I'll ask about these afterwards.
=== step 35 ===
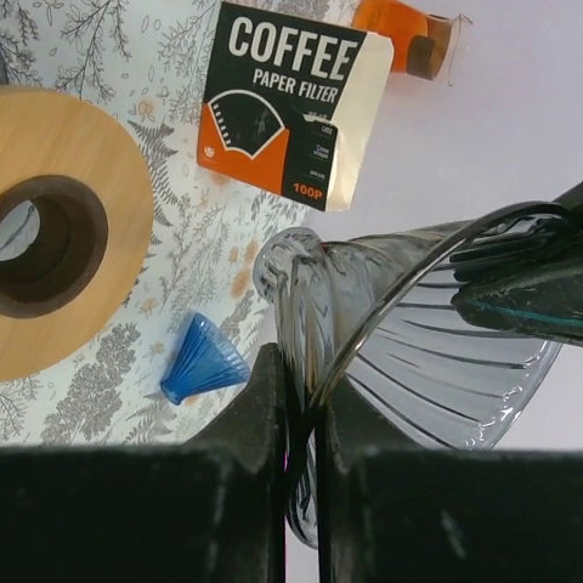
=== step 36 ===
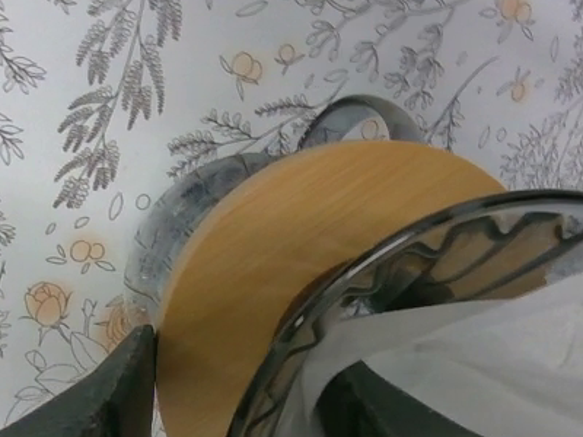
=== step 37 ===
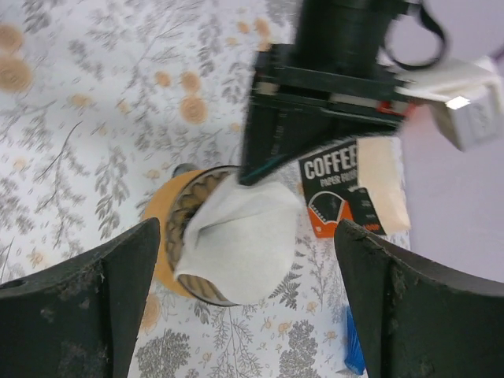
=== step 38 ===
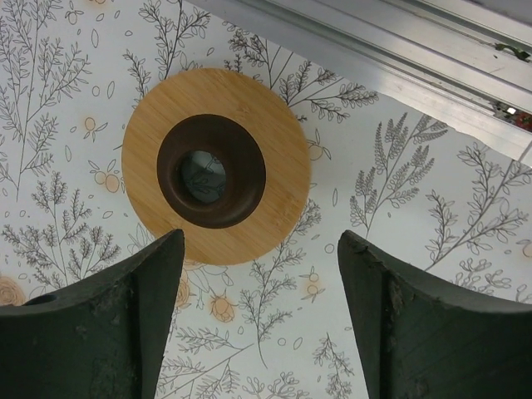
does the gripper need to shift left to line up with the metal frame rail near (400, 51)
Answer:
no
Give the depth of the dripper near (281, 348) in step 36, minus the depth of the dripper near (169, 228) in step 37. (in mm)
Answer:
-118 millimeters
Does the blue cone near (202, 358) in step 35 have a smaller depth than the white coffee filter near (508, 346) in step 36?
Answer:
no
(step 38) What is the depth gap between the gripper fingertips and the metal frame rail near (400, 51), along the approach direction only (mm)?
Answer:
approx. 91 millimeters
